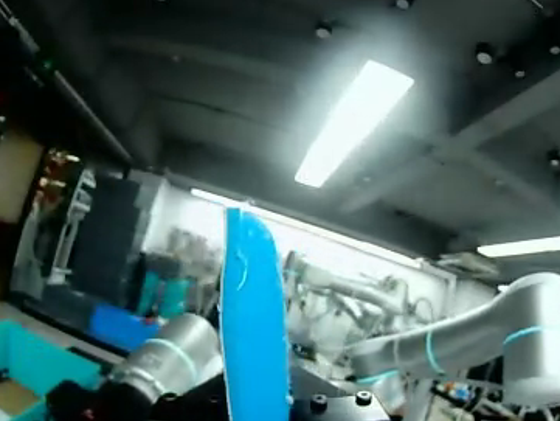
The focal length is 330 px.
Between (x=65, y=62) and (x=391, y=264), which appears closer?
(x=65, y=62)

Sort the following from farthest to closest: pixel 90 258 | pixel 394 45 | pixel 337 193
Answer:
pixel 337 193 > pixel 394 45 > pixel 90 258

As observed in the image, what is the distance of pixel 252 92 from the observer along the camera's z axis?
305.9cm

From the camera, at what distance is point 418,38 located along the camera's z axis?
1790 mm

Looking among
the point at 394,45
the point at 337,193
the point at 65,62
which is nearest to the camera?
the point at 394,45

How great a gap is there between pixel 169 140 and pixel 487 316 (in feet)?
16.205

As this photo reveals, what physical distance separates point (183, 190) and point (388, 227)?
9.867ft

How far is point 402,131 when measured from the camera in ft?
8.985

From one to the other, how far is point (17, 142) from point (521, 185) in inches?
208.35

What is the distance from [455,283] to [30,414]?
5.650m

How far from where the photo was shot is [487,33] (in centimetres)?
146.2

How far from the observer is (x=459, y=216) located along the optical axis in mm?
3709

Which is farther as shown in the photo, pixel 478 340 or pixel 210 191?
pixel 210 191

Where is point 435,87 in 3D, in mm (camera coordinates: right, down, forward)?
(1139, -931, 2120)

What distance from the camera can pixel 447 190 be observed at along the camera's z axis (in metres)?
3.326

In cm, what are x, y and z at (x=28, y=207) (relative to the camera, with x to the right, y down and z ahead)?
(-293.2, -13.4, 303.3)

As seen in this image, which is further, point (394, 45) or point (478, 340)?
point (394, 45)

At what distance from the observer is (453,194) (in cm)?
335.3

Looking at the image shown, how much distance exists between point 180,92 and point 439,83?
2679 mm

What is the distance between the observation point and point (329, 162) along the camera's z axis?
2.812m

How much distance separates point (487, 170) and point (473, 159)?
21.2 cm

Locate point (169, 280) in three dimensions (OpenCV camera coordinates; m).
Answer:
(-0.651, 0.404, 1.833)

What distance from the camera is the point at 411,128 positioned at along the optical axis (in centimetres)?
264.5
